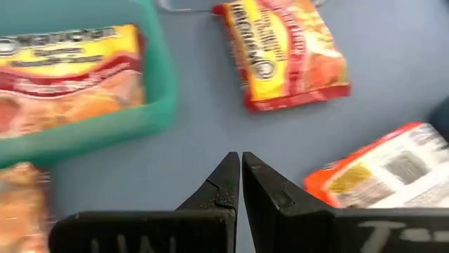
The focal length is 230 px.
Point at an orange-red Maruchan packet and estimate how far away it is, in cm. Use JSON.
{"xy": [290, 60], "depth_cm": 22.2}
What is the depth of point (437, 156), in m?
0.19
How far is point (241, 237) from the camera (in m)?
0.19
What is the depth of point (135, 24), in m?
0.22
